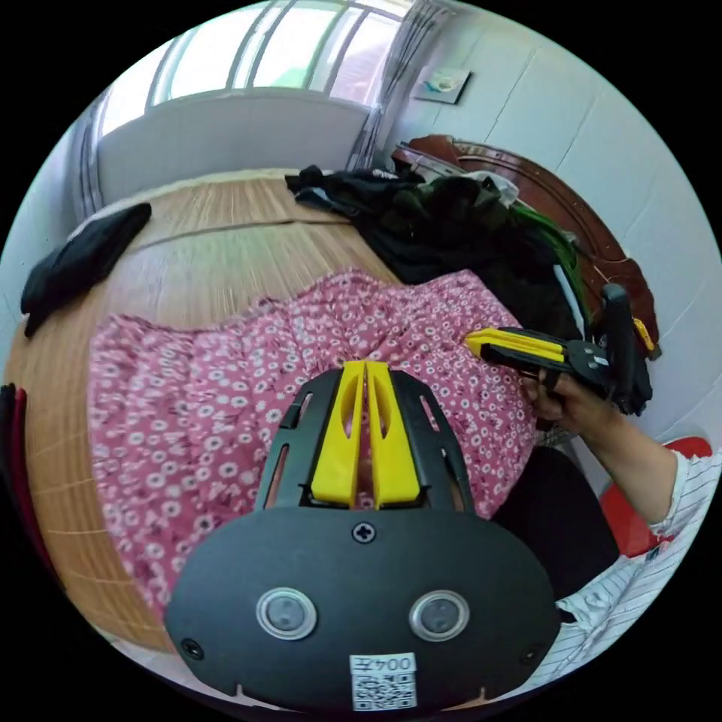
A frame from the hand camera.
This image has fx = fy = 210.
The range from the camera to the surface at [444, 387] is 226 millimetres.
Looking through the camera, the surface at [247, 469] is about 145 millimetres away.
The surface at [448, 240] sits 495 millimetres from the camera.
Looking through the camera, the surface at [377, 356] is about 225 millimetres away.
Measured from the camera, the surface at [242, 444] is 153 millimetres away.
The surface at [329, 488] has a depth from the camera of 62 millimetres.
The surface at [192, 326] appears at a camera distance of 266 millimetres.
